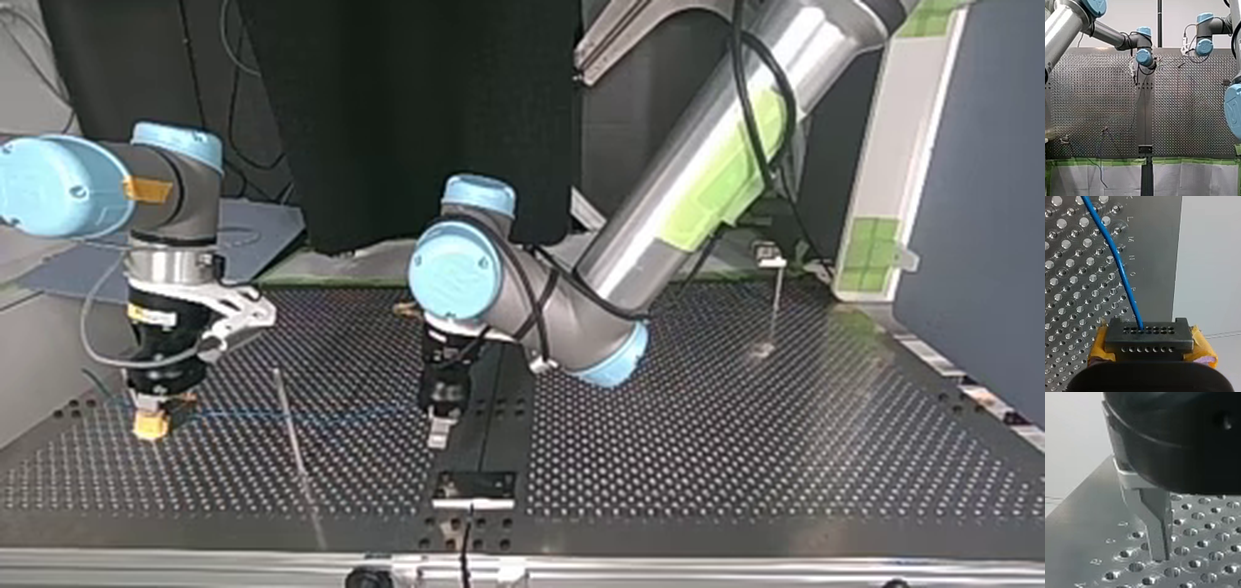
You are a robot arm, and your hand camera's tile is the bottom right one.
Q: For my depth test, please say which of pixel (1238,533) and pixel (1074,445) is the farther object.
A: Pixel (1074,445).
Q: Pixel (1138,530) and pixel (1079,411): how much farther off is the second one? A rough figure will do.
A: 4 ft.
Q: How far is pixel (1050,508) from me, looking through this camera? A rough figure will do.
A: 5 ft.
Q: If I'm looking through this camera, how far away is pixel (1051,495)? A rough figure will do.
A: 5 ft.
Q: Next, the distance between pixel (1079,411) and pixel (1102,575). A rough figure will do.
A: 4 ft.
